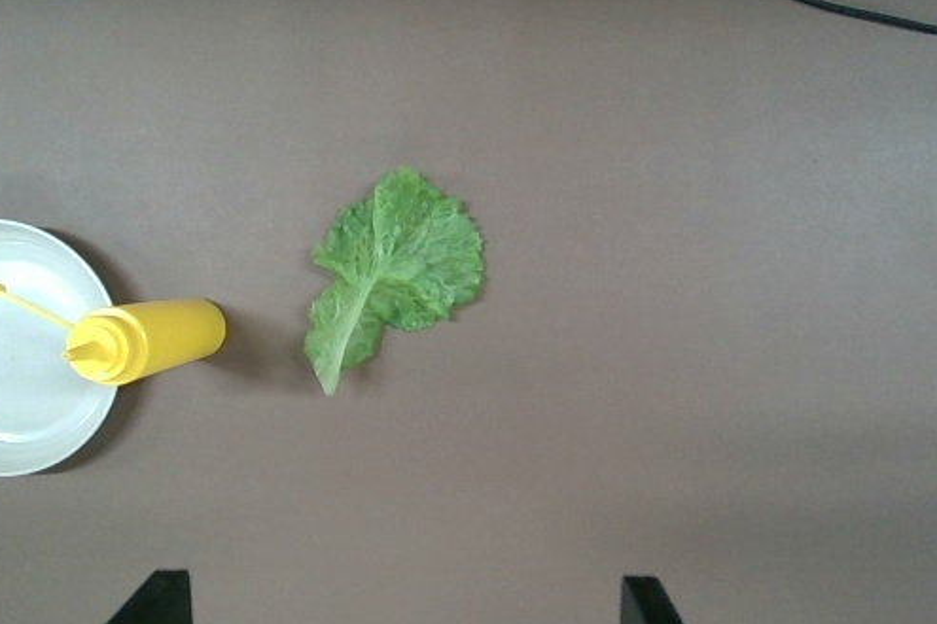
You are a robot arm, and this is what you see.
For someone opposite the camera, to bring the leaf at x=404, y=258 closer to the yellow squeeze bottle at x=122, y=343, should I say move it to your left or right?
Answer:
Right.
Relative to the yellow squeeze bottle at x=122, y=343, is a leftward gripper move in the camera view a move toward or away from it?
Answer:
Toward.
